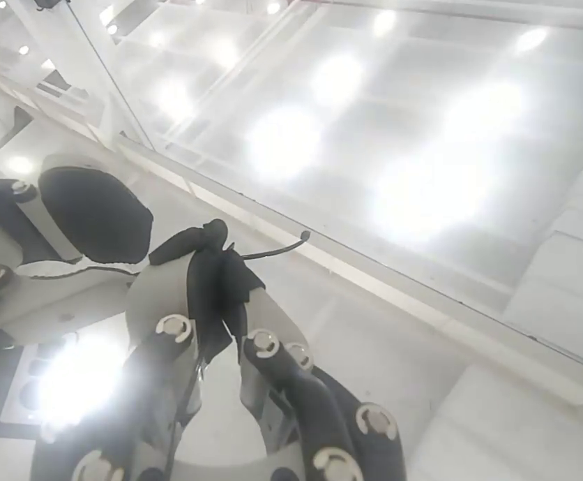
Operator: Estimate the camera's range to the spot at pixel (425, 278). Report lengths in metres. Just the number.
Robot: 5.93
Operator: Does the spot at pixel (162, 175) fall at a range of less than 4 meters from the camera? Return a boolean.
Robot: false
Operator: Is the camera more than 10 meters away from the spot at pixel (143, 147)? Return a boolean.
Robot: false
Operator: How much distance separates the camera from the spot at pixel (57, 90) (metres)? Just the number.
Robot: 7.08
